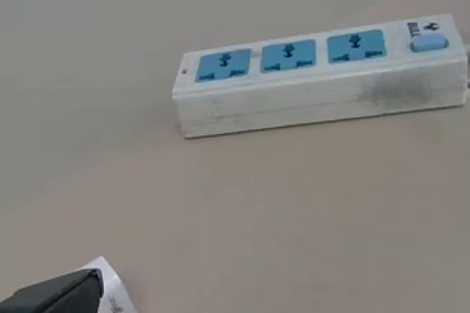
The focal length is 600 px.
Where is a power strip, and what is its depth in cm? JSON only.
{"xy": [396, 66], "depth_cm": 33.1}
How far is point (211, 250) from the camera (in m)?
0.299
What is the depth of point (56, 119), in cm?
41.0
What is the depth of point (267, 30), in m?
0.432
